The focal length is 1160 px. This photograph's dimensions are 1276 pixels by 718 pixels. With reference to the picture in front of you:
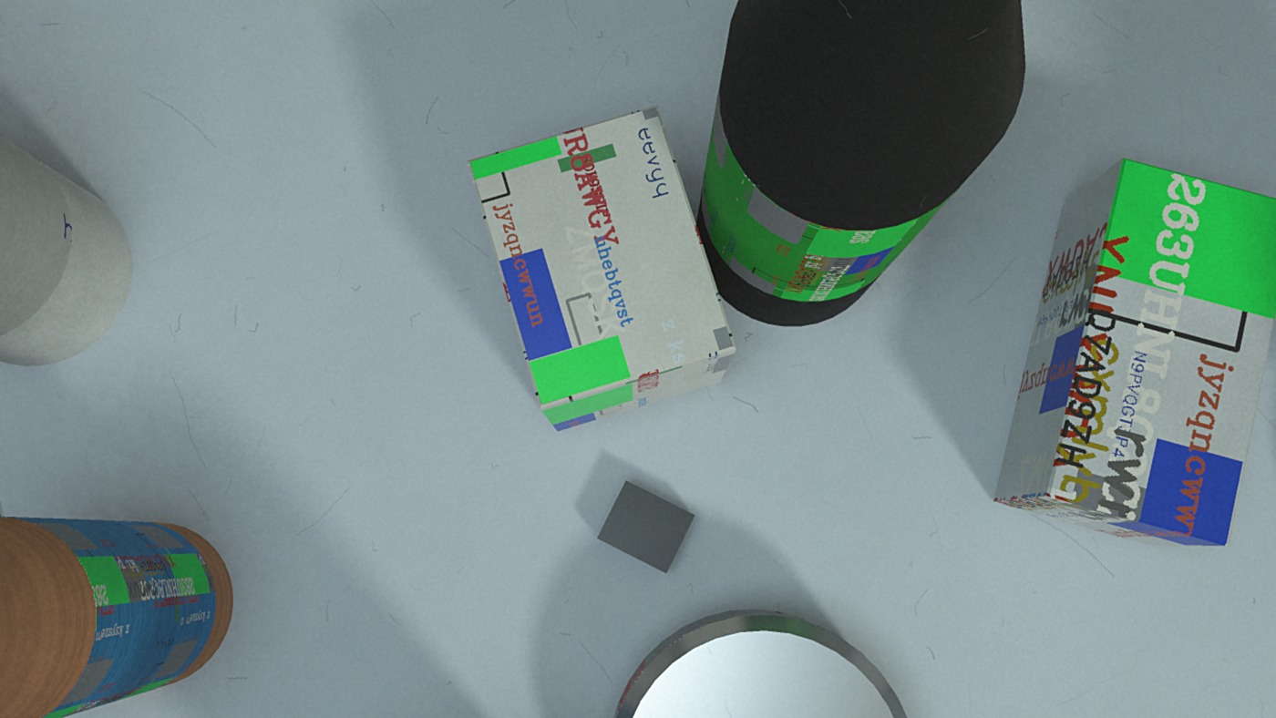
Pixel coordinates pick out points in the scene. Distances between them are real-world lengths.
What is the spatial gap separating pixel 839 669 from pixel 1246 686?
0.434ft

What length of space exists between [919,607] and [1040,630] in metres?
0.037

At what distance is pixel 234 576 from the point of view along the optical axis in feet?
1.161

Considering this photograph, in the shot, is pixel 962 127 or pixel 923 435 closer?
pixel 962 127

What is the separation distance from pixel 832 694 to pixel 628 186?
5.78 inches

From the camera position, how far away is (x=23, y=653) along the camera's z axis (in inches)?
9.45

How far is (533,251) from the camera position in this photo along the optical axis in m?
0.302

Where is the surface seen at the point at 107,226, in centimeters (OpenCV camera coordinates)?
(-16.2, -4.1, 35.6)

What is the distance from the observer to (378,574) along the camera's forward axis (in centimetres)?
35.4

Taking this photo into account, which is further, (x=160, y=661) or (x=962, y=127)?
(x=160, y=661)

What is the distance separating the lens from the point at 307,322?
0.366 metres

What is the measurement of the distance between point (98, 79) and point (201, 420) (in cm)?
11.8

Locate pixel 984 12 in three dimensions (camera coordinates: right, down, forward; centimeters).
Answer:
(5.5, -5.5, 18.3)

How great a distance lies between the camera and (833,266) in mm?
284

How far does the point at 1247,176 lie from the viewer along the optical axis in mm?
372

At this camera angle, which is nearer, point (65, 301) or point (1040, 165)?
point (65, 301)

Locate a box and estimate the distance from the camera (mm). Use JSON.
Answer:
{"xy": [603, 268], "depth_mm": 302}

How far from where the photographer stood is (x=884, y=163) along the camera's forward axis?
21.9 centimetres
